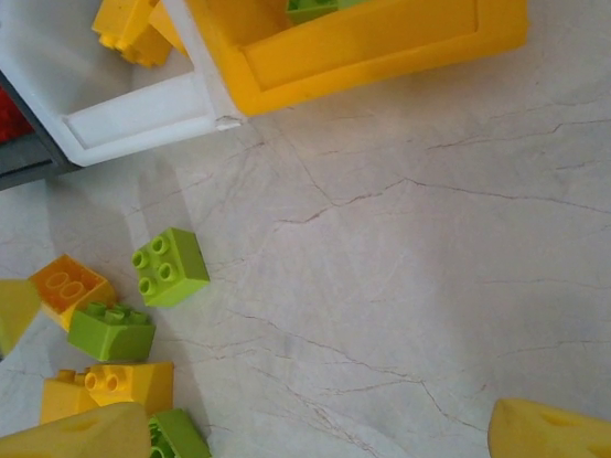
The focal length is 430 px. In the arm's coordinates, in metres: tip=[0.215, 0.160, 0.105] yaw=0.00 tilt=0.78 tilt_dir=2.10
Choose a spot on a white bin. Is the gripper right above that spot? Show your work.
White bin: at (108, 108)
Spot straight below the gripper: (422, 385)
Gap right in the image ~ -0.142 m
Gap up in the image ~ 0.138 m
Image right, in the arm's axes = (cos(yaw), sin(yaw)) = (cos(0.00), sin(0.00)) = (1.000, 0.000)
Image up, in the arm's axes = (-sin(yaw), cos(yaw)) = (0.000, 1.000)
Move = gap right * image right + gap up * image up = -0.142 * (1.000, 0.000) + 0.138 * (0.000, 1.000) = (-0.142, 0.138) m
Goal = tip + move = (0.215, 0.160) + (-0.142, 0.138) = (0.073, 0.298) m
Length of the move = sqrt((-0.142)**2 + 0.138**2) = 0.198 m
Lined up (within 0.02 m)? 0.198 >= 0.02, so no
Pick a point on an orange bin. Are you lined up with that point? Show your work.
Orange bin: at (277, 64)
Spot straight below the gripper: (422, 385)
Gap right in the image ~ -0.041 m
Gap up in the image ~ 0.131 m
Image right, in the arm's axes = (cos(yaw), sin(yaw)) = (cos(0.00), sin(0.00)) = (1.000, 0.000)
Image up, in the arm's axes = (-sin(yaw), cos(yaw)) = (0.000, 1.000)
Move = gap right * image right + gap up * image up = -0.041 * (1.000, 0.000) + 0.131 * (0.000, 1.000) = (-0.041, 0.131) m
Goal = tip + move = (0.215, 0.160) + (-0.041, 0.131) = (0.174, 0.291) m
Length of the move = sqrt((-0.041)**2 + 0.131**2) = 0.137 m
Lined up (within 0.02 m)? 0.137 >= 0.02, so no
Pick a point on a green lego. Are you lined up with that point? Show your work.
Green lego: at (169, 264)
Spot straight below the gripper: (422, 385)
Gap right in the image ~ -0.118 m
Gap up in the image ~ 0.057 m
Image right, in the arm's axes = (cos(yaw), sin(yaw)) = (cos(0.00), sin(0.00)) = (1.000, 0.000)
Image up, in the arm's axes = (-sin(yaw), cos(yaw)) = (0.000, 1.000)
Move = gap right * image right + gap up * image up = -0.118 * (1.000, 0.000) + 0.057 * (0.000, 1.000) = (-0.118, 0.057) m
Goal = tip + move = (0.215, 0.160) + (-0.118, 0.057) = (0.097, 0.217) m
Length of the move = sqrt((-0.118)**2 + 0.057**2) = 0.131 m
Lined up (within 0.02 m)? 0.131 >= 0.02, so no
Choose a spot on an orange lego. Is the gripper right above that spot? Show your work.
Orange lego: at (66, 285)
Spot straight below the gripper: (422, 385)
Gap right in the image ~ -0.199 m
Gap up in the image ~ 0.052 m
Image right, in the arm's axes = (cos(yaw), sin(yaw)) = (cos(0.00), sin(0.00)) = (1.000, 0.000)
Image up, in the arm's axes = (-sin(yaw), cos(yaw)) = (0.000, 1.000)
Move = gap right * image right + gap up * image up = -0.199 * (1.000, 0.000) + 0.052 * (0.000, 1.000) = (-0.199, 0.052) m
Goal = tip + move = (0.215, 0.160) + (-0.199, 0.052) = (0.016, 0.212) m
Length of the move = sqrt((-0.199)**2 + 0.052**2) = 0.206 m
Lined up (within 0.02 m)? 0.206 >= 0.02, so no
